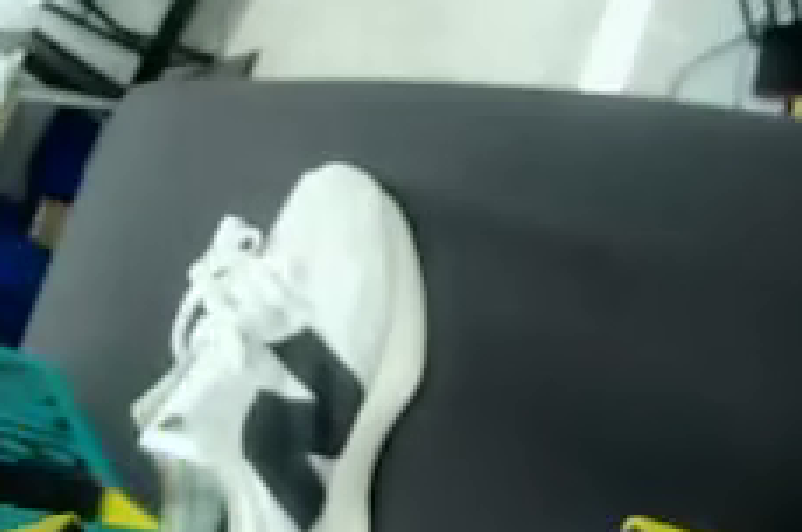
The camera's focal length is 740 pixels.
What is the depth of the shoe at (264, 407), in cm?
38.8
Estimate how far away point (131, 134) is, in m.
0.94
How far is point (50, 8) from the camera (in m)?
2.84
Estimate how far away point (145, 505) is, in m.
0.57
